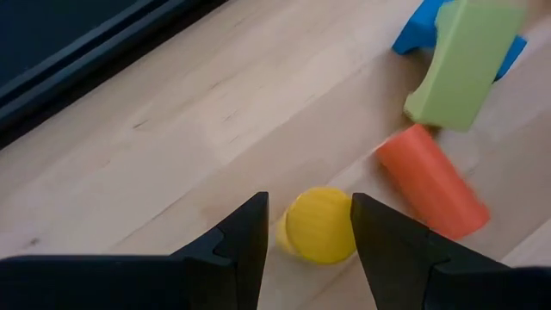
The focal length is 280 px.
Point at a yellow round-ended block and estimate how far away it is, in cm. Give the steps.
Position in the image: (314, 229)
Edges: (316, 188), (316, 262)
Size in pixels = 262 − 188 = 74 px
Actual size ≈ 2.9 cm
Depth = focal length × actual size ÷ size in pixels = 280 × 2.9 ÷ 74 = 11.0 cm
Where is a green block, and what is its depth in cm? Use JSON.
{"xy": [479, 24], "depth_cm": 12.7}
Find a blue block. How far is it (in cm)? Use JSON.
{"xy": [417, 34], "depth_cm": 16.5}
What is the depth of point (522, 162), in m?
0.168
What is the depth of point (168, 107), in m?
0.182
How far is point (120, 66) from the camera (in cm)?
18.8
